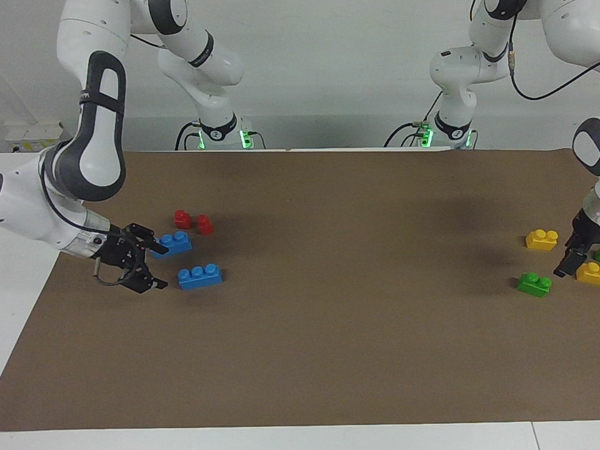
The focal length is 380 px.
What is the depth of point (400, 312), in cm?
92.9
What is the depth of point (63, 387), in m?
0.817
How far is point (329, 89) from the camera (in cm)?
177.4
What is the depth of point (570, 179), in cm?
118.8
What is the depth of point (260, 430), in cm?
77.4
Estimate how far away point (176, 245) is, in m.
0.990
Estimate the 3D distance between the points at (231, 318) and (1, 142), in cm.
182.0
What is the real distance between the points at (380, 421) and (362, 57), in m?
1.430
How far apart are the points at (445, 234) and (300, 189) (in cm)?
44.1
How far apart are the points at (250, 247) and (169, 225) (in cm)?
24.0
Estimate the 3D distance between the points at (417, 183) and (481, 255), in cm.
29.5
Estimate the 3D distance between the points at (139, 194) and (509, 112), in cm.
172.8
